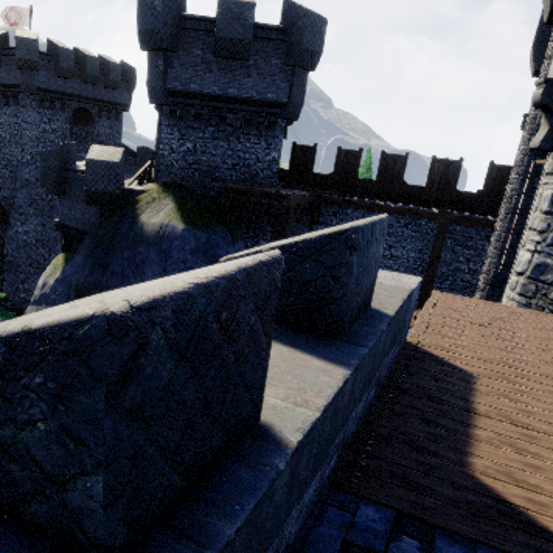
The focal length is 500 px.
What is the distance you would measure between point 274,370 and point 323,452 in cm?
66

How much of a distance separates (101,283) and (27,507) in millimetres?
18240

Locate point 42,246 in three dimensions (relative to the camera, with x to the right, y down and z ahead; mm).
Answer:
(-16762, -2094, 34323)

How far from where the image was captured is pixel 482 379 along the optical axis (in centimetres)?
668

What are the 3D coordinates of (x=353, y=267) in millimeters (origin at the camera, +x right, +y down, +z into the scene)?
(613, -46, 4240)

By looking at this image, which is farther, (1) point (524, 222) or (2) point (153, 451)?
(1) point (524, 222)

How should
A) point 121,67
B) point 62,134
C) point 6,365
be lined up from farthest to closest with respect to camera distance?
point 121,67
point 62,134
point 6,365

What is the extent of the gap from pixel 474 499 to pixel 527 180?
11169 millimetres

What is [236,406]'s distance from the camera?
240 centimetres

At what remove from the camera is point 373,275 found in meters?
5.25

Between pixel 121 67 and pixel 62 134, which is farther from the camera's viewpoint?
pixel 121 67

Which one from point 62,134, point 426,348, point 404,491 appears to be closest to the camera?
point 404,491

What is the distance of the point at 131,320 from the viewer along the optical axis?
143 centimetres

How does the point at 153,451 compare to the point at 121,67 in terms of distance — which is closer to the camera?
the point at 153,451

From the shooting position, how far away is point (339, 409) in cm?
353

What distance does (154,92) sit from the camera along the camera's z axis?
19.9 m

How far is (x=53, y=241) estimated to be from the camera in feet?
115

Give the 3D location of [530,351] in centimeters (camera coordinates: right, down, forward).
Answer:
(388, 122, 811)

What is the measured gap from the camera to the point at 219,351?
2.08 metres

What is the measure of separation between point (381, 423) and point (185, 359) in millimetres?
3760

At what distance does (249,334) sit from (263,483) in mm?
703

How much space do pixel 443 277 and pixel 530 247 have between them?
864cm

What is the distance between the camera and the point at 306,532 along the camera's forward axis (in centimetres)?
340
